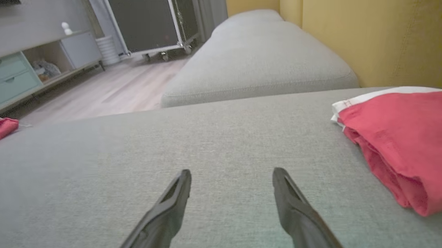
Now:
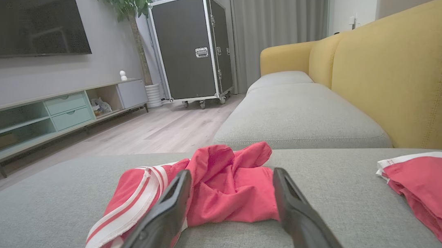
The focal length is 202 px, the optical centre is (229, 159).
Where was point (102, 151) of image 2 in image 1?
[55, 121]
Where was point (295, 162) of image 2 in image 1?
[241, 113]
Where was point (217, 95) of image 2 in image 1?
[180, 44]
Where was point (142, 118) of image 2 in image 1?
[99, 78]
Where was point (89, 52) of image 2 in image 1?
[18, 2]
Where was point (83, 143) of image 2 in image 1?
[33, 114]
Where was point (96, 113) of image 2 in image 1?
[43, 78]
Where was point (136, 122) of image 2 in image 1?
[92, 83]
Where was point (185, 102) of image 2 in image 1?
[146, 56]
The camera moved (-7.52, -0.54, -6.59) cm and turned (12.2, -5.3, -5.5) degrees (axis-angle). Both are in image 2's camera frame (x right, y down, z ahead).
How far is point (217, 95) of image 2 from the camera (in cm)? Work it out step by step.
In image 1: (180, 44)
Lens distortion: small
Without the rotation = (180, 44) rotated by (-12.2, 5.3, 5.5) degrees = (211, 94)
Parallax in x = 211 - 217 = -6 px, too small to triangulate
Depth ≈ 268.5 cm
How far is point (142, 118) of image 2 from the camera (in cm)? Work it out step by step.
In image 1: (99, 78)
Lens distortion: small
Without the rotation = (99, 78) rotated by (-12.2, 5.3, 5.5) degrees = (136, 118)
Parallax in x = 136 - 142 = -6 px, too small to triangulate
Depth ≈ 275.0 cm
